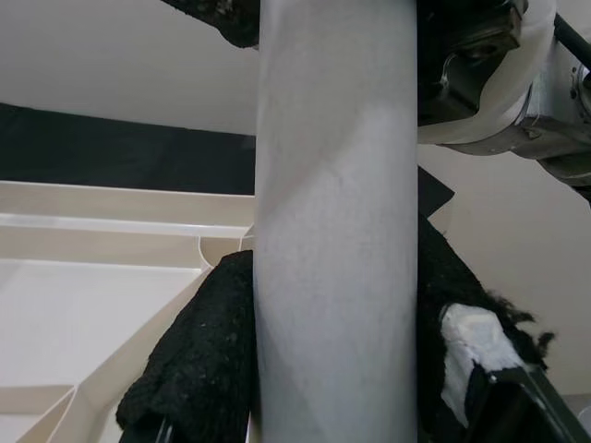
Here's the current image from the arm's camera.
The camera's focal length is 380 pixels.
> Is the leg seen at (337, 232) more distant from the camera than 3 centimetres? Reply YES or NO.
YES.
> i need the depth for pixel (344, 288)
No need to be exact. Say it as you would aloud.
Six centimetres.
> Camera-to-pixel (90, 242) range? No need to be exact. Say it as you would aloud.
Twenty-nine centimetres.
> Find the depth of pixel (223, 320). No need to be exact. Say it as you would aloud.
Six centimetres.
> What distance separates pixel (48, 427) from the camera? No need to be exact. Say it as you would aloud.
Twenty centimetres.
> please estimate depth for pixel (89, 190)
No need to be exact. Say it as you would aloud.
Thirty-one centimetres.
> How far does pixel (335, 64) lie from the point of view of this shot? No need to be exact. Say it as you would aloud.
Seven centimetres.
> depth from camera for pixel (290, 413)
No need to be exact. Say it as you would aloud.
Six centimetres.
